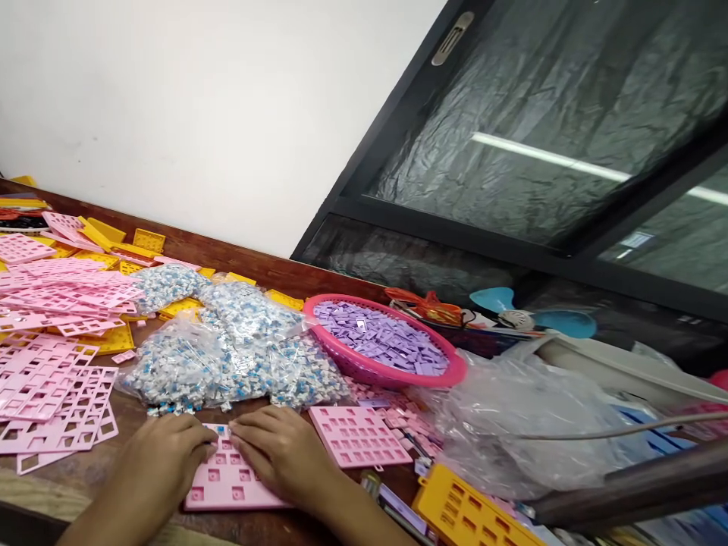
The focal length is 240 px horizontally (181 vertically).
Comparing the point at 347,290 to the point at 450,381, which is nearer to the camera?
the point at 450,381

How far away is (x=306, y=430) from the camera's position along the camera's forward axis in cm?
31.4

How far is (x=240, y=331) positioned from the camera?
0.42 metres

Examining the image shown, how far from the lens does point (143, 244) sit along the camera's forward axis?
59.3 centimetres

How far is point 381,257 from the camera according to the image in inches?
40.39

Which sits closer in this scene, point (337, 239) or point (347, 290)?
point (347, 290)

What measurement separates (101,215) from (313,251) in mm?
814

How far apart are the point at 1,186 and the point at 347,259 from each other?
4.142 ft

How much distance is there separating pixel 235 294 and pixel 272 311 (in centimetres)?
10.4

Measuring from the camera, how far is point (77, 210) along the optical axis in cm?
47.2

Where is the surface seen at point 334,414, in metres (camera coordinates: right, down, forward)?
(-0.044, 0.329, 0.455)

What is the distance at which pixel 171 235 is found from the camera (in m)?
0.61

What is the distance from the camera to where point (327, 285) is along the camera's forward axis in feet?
2.81

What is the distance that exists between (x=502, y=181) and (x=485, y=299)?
0.47 metres

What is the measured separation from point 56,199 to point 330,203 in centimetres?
88.5

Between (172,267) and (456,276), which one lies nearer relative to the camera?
(172,267)

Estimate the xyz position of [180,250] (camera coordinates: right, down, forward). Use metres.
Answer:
(-0.560, -0.106, 0.647)

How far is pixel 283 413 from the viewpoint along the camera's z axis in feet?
1.06

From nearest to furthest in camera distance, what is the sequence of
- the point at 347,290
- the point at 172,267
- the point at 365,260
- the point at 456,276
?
the point at 172,267 → the point at 347,290 → the point at 365,260 → the point at 456,276

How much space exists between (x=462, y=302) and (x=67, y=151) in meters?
1.50

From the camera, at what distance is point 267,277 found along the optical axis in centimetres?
77.1

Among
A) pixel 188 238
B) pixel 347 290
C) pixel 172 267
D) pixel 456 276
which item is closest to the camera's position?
pixel 172 267

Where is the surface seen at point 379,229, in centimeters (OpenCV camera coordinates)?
(4.9, -20.4, 99.7)
